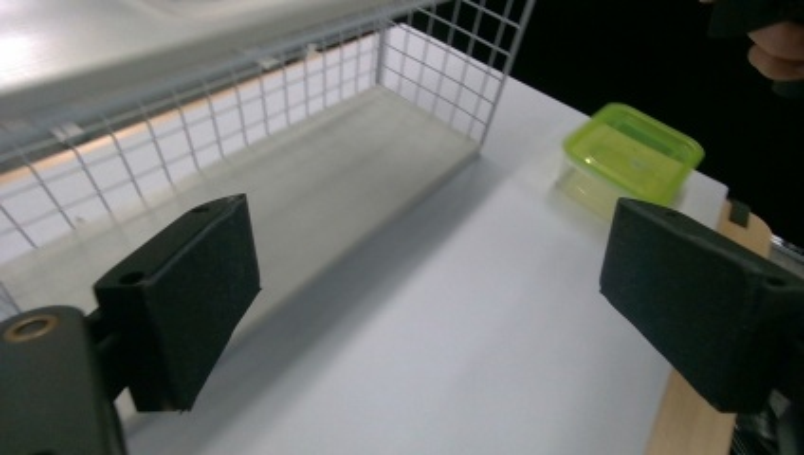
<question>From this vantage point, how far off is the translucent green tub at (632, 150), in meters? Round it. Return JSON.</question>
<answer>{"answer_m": 0.44}</answer>
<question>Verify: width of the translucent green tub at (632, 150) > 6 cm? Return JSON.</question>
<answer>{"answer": true}</answer>
